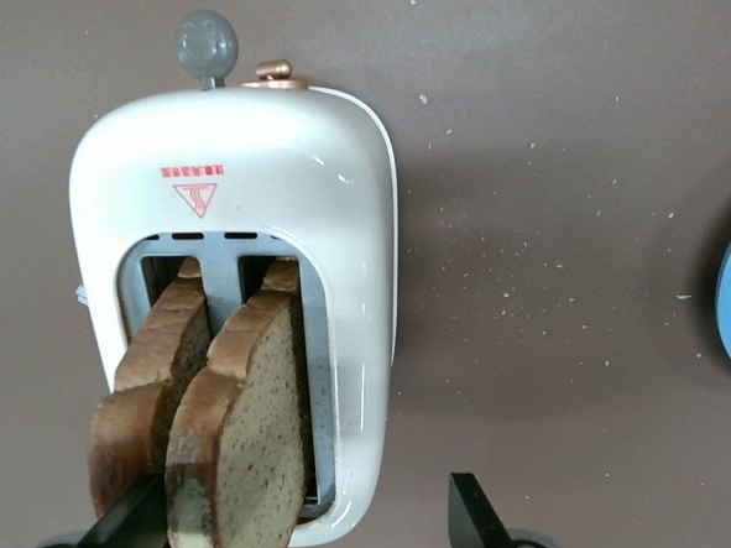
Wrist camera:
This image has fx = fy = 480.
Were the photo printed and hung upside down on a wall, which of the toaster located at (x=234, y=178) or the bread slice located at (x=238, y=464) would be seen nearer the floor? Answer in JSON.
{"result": "the toaster"}
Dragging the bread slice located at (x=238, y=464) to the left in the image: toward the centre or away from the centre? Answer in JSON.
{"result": "away from the centre"}
